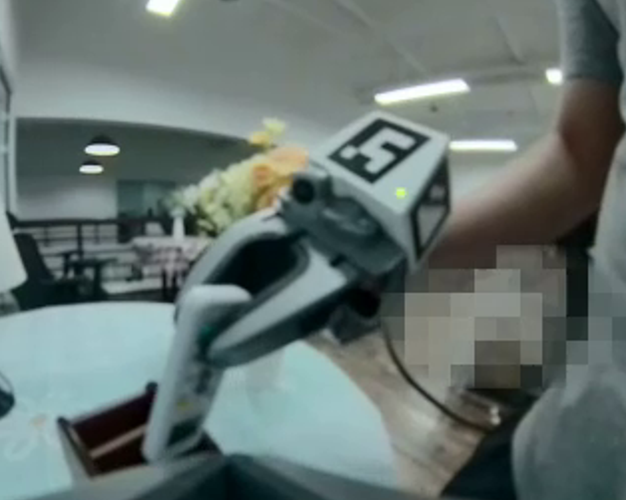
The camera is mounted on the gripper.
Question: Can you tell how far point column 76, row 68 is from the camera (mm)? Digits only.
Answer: 2384

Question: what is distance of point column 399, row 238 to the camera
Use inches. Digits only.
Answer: 7.1

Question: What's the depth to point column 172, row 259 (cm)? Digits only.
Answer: 261.1

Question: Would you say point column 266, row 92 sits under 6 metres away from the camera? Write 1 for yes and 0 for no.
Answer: 1

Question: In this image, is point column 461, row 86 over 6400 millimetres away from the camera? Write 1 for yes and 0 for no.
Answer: 0

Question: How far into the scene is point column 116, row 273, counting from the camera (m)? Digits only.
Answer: 3.041

